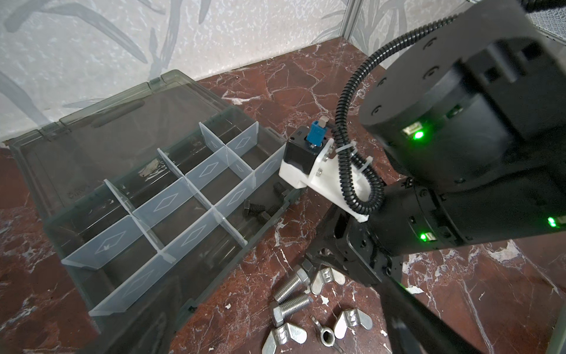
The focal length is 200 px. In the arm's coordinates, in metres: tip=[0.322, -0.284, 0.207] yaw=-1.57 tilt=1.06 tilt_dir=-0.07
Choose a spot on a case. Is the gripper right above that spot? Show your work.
Case: pixel (214, 263)
Where the gripper would land: (263, 309)
Gap right in the image: about -0.069 m
Gap up in the image: about 0.051 m
Image right, in the arm's axes = (cos(yaw), sin(yaw)) = (cos(-1.57), sin(-1.57)) = (0.001, -1.000)
Image up, in the arm's axes = (-sin(yaw), cos(yaw)) = (1.000, 0.001)
Move = gap right * image right + gap up * image up = -0.069 * (0.001, -1.000) + 0.051 * (1.000, 0.001) = (0.051, 0.069) m
Goal = tip + move = (0.322, -0.284) + (0.051, 0.069) = (0.373, -0.215) m
Distance to move = sqrt(0.051^2 + 0.069^2) = 0.086 m
Lined up (within 0.02 m)? 0.086 >= 0.02, so no
